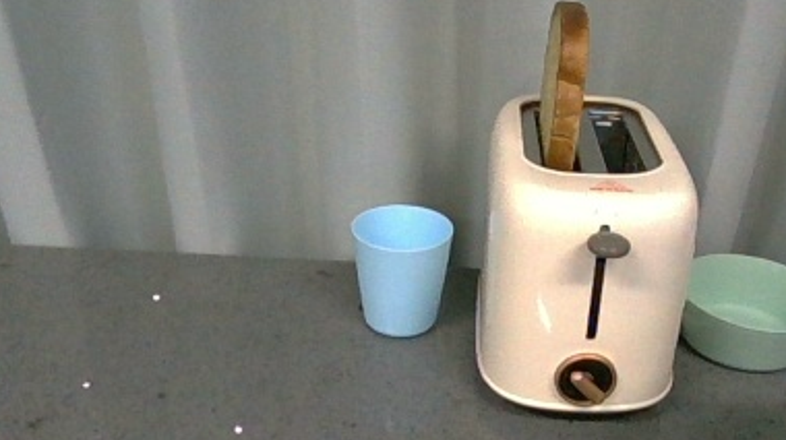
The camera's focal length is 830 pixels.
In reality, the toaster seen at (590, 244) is 13 centimeters wide.
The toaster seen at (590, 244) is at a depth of 48 centimeters.
